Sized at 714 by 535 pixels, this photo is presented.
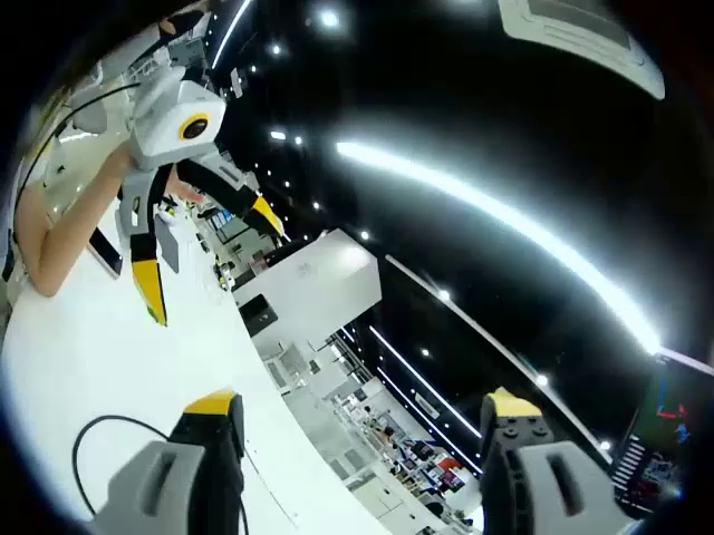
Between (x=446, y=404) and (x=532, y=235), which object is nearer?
(x=532, y=235)

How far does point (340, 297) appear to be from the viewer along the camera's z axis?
3.742 metres

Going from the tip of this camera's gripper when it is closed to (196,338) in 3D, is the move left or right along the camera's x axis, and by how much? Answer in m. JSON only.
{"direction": "left", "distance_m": 0.571}

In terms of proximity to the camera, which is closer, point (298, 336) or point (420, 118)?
point (420, 118)

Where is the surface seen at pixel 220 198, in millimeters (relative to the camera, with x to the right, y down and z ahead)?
(-213, -130, 297)

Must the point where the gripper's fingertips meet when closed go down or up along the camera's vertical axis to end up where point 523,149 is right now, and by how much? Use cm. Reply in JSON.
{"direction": "up", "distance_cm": 128.7}

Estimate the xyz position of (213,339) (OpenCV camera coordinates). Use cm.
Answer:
(-59.2, 22.5, 80.2)

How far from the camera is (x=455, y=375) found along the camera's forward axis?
408.9 cm

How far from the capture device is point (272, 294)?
3.330 metres

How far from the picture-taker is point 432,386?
4.779 meters

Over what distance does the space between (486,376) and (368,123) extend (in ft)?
14.330

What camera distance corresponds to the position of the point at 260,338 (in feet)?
9.839

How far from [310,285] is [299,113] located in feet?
10.891

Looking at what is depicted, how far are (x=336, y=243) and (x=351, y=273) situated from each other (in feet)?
2.194

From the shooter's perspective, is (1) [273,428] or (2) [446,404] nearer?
(1) [273,428]

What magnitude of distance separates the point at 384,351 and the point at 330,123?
5062 millimetres

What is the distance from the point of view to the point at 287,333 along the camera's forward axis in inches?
122.91

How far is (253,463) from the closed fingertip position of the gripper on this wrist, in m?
0.604

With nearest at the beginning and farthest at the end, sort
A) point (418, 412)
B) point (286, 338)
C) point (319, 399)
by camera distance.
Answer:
1. point (319, 399)
2. point (286, 338)
3. point (418, 412)

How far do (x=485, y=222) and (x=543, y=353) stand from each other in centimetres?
196.4

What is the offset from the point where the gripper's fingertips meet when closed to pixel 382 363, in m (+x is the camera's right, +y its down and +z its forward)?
(0.567, 2.021, 5.707)

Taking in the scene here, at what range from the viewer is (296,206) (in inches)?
213.23

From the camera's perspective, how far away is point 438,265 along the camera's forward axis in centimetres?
320.7

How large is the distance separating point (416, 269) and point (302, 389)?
2393mm

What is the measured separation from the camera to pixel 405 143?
245.8 cm

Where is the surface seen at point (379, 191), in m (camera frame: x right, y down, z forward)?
(0.297, -1.376, 3.279)

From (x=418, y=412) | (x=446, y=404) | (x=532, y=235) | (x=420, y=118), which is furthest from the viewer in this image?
(x=418, y=412)
